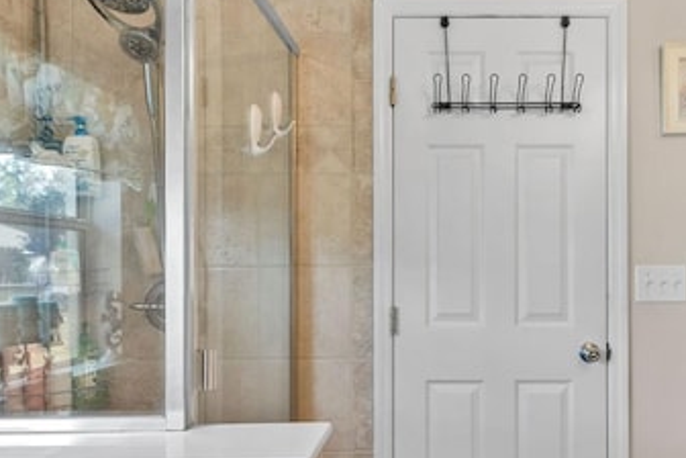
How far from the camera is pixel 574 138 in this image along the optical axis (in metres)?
2.43

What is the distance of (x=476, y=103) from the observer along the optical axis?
2.47 metres

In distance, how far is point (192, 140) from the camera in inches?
55.5

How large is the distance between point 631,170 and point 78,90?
174cm

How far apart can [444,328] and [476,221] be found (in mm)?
383

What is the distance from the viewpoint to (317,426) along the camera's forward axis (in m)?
1.24

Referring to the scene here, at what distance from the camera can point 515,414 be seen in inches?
94.6

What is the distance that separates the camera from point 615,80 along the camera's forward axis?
2.41 m

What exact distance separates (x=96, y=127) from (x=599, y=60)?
1.68 m

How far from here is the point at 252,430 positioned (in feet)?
4.01

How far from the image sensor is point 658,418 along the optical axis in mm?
2343

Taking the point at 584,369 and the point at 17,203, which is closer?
the point at 17,203

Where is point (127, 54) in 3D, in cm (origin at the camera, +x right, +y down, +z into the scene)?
(-41, -34, 150)

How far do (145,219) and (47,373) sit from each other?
0.34m

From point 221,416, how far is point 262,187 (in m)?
0.74

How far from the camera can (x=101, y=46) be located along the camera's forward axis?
1537mm

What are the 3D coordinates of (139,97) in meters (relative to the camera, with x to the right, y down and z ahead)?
(-0.38, -0.25, 1.46)

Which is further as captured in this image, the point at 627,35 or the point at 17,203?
the point at 627,35

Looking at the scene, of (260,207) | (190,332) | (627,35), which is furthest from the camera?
(627,35)

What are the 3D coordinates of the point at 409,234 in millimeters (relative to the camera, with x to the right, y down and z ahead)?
(232, 19, 2478)

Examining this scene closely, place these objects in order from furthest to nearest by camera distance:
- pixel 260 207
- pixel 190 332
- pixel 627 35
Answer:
1. pixel 627 35
2. pixel 260 207
3. pixel 190 332

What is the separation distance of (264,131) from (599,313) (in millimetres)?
1262

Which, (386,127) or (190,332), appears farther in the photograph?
(386,127)
